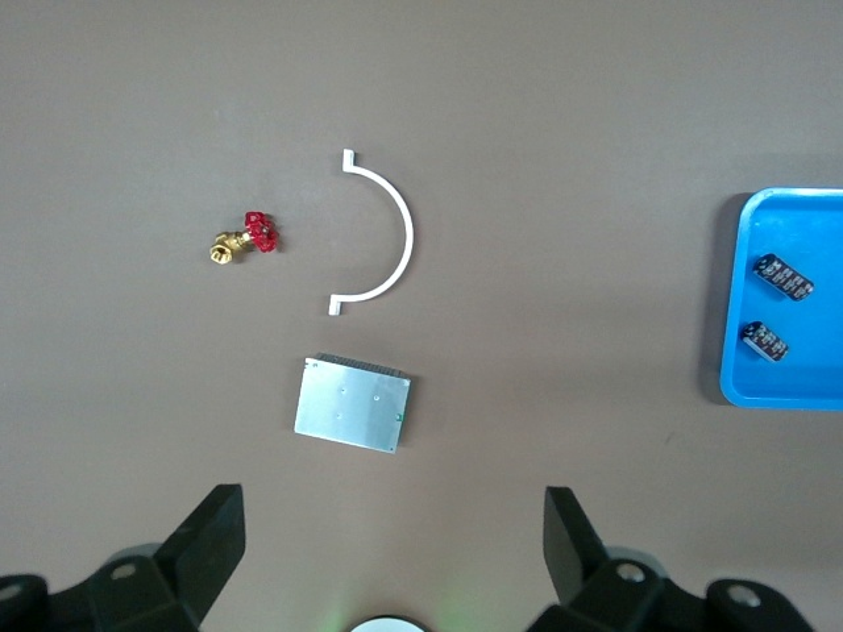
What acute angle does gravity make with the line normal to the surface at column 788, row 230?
1°
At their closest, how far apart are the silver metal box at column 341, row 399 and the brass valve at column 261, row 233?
13.7 centimeters
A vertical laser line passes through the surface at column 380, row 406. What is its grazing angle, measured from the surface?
89°
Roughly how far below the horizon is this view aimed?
81°
